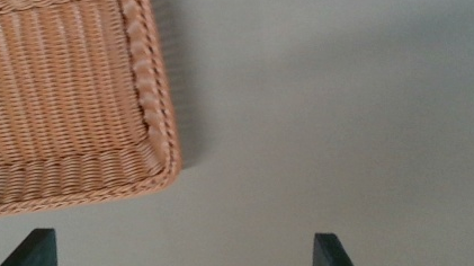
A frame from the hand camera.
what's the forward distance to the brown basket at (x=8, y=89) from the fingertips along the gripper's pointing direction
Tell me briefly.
Roughly 327 millimeters ahead of the tips.
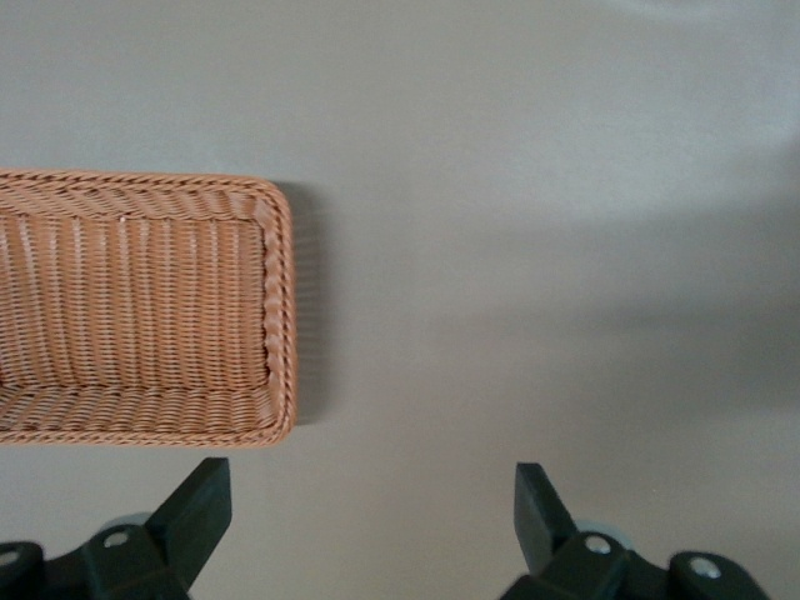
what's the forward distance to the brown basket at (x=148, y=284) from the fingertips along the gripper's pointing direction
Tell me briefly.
Roughly 317 millimeters ahead of the tips.
